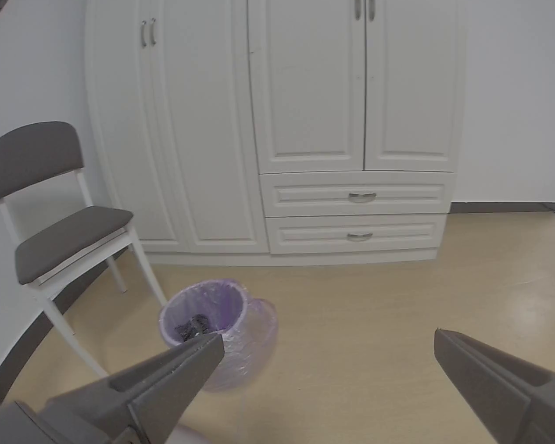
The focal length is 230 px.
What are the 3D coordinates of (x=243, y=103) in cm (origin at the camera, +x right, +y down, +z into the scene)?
(-13.4, -41.9, 76.9)

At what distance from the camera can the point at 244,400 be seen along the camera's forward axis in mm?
536

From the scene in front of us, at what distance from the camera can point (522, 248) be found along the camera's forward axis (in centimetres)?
84.7

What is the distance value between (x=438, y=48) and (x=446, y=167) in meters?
0.464

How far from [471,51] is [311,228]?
1.437m

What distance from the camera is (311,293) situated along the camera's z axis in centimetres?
88.8

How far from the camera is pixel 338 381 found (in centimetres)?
54.5

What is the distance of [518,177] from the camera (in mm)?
1081

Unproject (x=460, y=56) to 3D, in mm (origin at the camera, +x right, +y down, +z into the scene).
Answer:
(630, -617, 535)

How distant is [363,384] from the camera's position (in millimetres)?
518

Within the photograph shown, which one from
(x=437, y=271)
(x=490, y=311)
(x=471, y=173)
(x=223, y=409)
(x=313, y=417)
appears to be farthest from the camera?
(x=471, y=173)

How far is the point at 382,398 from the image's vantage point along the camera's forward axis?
469 millimetres

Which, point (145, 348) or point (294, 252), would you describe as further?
point (294, 252)

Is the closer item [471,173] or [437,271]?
[437,271]

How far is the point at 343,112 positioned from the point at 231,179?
494 millimetres

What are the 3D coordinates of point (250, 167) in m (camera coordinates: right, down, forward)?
(-0.106, -0.207, 0.874)

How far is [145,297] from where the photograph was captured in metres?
0.965

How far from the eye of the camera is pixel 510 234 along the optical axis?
98.6 cm

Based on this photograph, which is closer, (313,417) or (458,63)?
(313,417)

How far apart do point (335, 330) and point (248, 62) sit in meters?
0.969

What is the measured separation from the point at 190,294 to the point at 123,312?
0.531 metres

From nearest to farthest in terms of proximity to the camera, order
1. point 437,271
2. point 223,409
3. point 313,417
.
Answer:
point 313,417 < point 223,409 < point 437,271

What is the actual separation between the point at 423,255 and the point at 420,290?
0.723 feet
